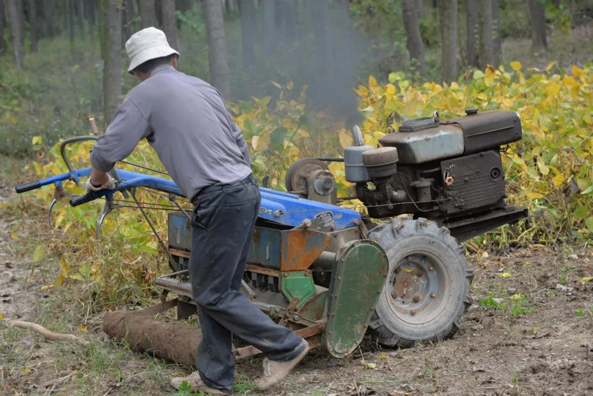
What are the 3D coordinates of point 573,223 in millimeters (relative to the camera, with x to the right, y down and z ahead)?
(2625, 245, 13875)

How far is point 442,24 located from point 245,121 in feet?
53.4

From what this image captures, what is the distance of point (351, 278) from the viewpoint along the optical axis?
8805mm

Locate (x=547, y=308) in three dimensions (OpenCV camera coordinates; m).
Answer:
(1.81, 0.80, 10.57)

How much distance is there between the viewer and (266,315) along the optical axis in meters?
8.27

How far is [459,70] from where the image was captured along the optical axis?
38594 mm

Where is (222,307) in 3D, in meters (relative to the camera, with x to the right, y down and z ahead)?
(-0.41, 0.60, 7.99)

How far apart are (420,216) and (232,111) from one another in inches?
367

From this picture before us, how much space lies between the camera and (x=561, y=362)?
27.2ft

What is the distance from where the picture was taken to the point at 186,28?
68.4 m

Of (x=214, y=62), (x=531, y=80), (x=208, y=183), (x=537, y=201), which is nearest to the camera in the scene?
(x=208, y=183)

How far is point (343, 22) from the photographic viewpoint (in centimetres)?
4097

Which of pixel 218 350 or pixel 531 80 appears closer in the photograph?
pixel 218 350

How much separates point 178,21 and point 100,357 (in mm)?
63699

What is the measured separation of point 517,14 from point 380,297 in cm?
6425

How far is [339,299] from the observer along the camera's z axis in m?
8.77

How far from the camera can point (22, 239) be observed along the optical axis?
55.4 ft

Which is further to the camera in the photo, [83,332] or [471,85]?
[471,85]

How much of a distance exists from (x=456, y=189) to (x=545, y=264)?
2.88 m

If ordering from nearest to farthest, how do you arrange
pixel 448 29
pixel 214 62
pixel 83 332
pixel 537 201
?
1. pixel 83 332
2. pixel 537 201
3. pixel 214 62
4. pixel 448 29

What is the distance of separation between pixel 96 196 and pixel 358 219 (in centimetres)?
193

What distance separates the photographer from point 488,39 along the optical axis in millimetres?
27797

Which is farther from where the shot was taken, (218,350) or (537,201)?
(537,201)
